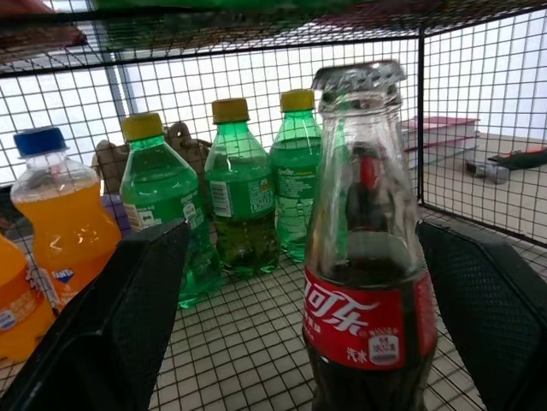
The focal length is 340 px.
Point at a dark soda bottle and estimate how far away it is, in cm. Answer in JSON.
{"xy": [371, 321], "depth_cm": 11.4}
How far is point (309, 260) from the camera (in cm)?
13.1
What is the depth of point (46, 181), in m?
0.235
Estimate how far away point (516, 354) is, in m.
0.061
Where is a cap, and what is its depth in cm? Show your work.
Location: (231, 110)
Endpoints: (213, 112), (247, 109)
Apparent size = sqrt((247 - 213)**2 + (112 - 109)**2) = 34 px
Physical size ~ 2.9 cm
Distance from the camera = focal length * physical size / apparent size = 340 * 2.9 / 34 = 29.0 cm
